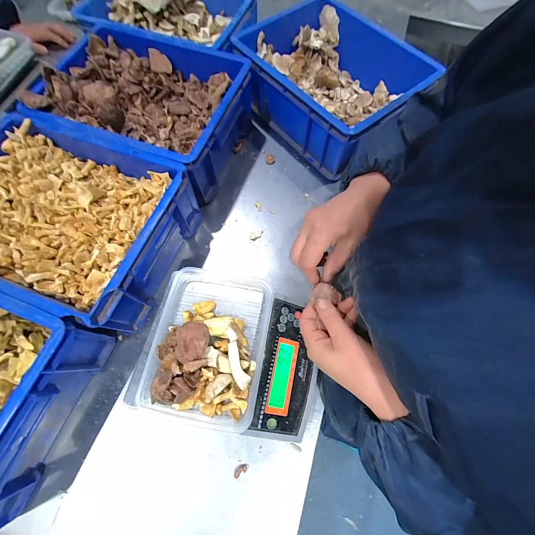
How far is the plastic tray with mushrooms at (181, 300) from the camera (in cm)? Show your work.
Edge pixels: (224, 275), (190, 422)
Actual size ~ 19.2 cm
Size in the image = sqrt((224 - 190)**2 + (422 - 275)**2) = 151 px
Focal length ~ 250 px
Distance from the camera = focal length * actual size / size in the image = 250 * 19.2 / 151 = 31.8 cm
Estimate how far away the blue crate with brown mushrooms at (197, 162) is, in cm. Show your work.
Edge pixels: (66, 52), (239, 139)
Actual size ~ 39.2 cm
Size in the image = sqrt((239 - 66)**2 + (139 - 52)**2) = 194 px
Distance from the camera = focal length * actual size / size in the image = 250 * 39.2 / 194 = 50.5 cm
